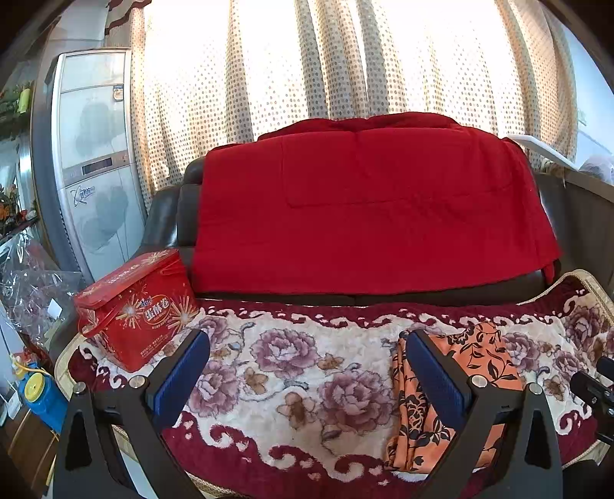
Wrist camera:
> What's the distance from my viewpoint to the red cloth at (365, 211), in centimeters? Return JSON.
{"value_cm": 63.9}
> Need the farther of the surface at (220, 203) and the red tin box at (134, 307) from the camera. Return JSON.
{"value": "surface at (220, 203)"}
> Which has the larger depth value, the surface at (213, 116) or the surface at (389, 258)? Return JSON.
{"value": "surface at (213, 116)"}
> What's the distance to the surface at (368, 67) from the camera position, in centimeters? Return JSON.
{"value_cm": 66.4}
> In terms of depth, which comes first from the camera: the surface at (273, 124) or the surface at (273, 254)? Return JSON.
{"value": "surface at (273, 254)"}
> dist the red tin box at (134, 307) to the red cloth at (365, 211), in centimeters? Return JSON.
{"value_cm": 65.4}
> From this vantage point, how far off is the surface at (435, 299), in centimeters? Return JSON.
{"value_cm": 56.4}
